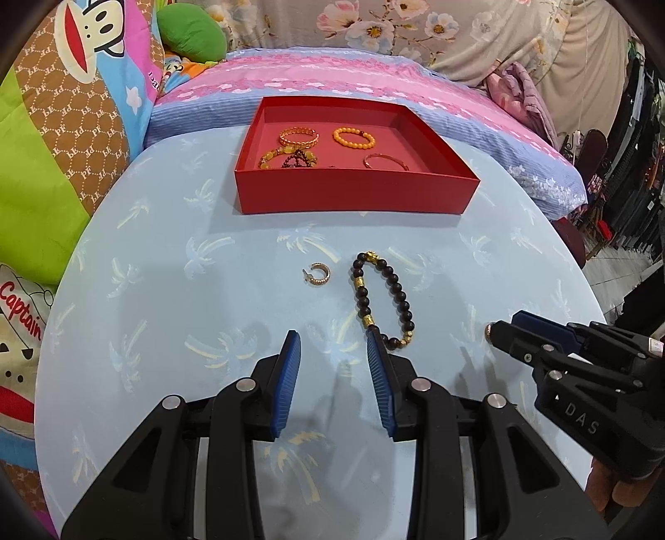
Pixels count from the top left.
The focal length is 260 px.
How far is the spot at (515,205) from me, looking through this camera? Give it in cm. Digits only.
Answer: 30.6
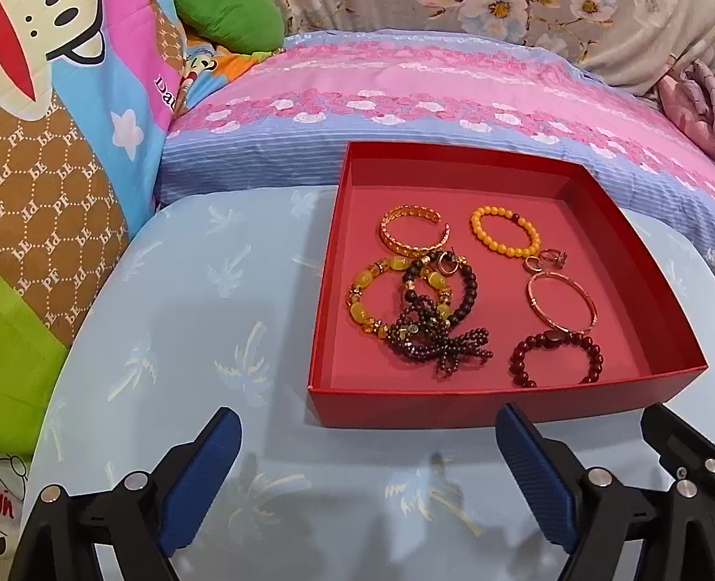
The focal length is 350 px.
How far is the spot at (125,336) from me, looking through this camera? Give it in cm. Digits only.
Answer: 21.9
